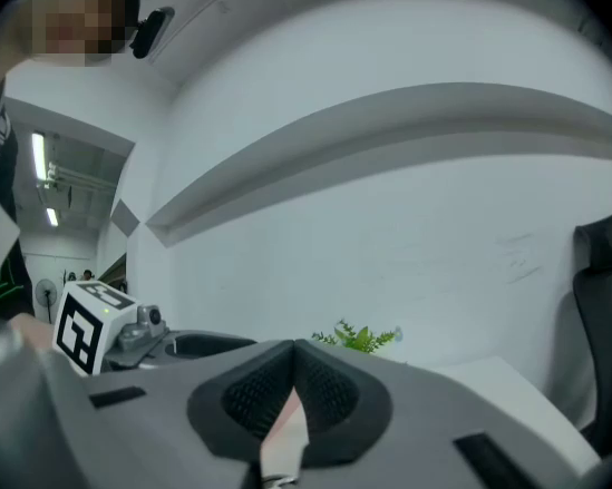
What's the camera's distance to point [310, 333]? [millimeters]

491 mm or so.

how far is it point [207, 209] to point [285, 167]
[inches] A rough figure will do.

Just about 18 in.

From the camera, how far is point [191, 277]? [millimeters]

That's 757 mm.

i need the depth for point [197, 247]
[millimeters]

The depth is 758 mm.

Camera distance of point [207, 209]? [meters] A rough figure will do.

Roughly 0.76 m from the viewpoint.

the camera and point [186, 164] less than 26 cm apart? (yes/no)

No

